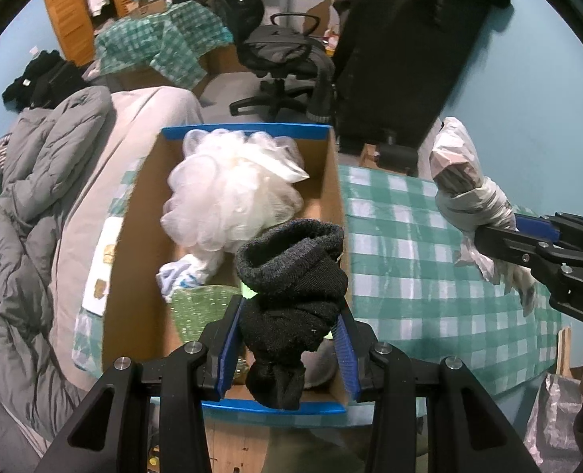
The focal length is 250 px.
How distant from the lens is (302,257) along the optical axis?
0.304 ft

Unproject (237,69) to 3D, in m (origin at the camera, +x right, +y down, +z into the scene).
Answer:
(-0.444, -1.400, 1.664)

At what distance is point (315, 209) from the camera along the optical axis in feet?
1.17

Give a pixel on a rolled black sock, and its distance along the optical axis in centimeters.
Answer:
(293,284), 8.8 centimeters

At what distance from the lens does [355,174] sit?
0.39m

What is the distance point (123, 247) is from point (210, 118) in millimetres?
1488

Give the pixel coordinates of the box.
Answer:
[248, 133]

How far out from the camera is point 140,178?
240mm

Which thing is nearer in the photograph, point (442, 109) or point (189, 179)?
point (189, 179)

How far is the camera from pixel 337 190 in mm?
250

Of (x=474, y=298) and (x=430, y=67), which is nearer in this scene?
(x=474, y=298)

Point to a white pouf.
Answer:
[228, 193]

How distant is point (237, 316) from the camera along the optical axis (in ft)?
0.32

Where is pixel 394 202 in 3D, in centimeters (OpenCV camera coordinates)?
(16.8, -5.5, 37.3)

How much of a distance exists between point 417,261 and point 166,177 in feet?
1.26

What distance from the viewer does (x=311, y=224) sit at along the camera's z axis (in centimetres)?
12.0

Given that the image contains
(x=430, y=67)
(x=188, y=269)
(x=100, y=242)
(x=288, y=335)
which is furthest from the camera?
(x=430, y=67)

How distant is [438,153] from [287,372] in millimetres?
125

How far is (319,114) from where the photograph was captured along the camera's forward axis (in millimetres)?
1224

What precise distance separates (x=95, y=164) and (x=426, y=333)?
3.617 feet
